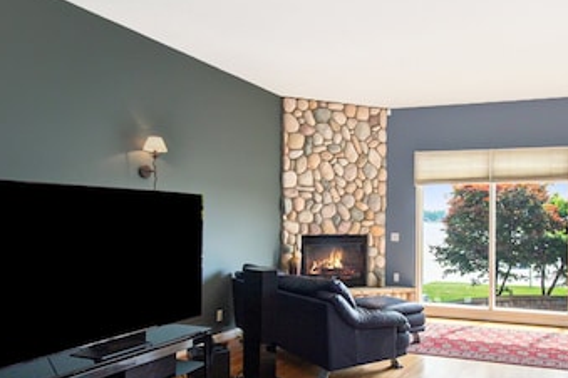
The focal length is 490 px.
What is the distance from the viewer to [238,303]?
5016 millimetres

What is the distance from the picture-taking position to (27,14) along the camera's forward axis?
12.9 feet

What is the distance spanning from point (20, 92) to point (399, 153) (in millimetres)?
4599

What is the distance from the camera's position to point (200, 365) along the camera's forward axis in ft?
12.1

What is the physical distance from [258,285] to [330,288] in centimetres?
60

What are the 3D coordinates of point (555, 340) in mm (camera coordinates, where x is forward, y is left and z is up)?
(4980, -3075, -1716)

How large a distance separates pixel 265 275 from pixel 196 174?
5.08 ft

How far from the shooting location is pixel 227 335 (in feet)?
18.1

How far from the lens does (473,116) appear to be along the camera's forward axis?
21.4ft

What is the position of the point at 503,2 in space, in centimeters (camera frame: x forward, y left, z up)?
(349, -160, 136)

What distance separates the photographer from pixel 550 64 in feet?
15.4

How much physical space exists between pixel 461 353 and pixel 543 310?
205cm

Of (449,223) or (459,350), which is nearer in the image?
(459,350)

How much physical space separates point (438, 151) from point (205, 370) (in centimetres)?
445

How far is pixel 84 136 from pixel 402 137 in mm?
4202

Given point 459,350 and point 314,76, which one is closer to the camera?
point 459,350

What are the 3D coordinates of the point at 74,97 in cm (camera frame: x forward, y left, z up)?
(418, 151, 65)

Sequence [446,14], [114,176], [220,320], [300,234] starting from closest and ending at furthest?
[446,14], [114,176], [220,320], [300,234]

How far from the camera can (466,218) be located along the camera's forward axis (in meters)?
6.54

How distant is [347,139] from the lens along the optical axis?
22.6 ft

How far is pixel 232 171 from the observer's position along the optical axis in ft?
19.0

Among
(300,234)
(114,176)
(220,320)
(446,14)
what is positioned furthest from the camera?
(300,234)

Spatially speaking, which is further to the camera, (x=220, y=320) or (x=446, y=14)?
(x=220, y=320)
